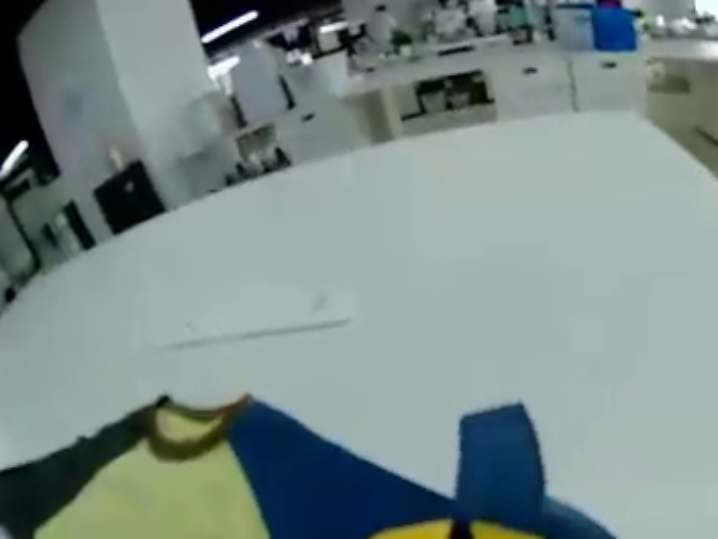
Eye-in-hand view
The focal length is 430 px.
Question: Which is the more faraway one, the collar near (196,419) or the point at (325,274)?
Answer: the point at (325,274)

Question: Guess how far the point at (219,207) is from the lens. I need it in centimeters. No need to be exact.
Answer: 96 centimeters

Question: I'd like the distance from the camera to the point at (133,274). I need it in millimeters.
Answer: 806 millimeters

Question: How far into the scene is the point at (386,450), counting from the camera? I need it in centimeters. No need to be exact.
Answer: 27 centimeters

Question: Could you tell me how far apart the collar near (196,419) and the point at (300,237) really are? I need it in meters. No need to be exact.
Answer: 0.32 meters

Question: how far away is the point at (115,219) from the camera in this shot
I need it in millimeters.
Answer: 2637 millimeters

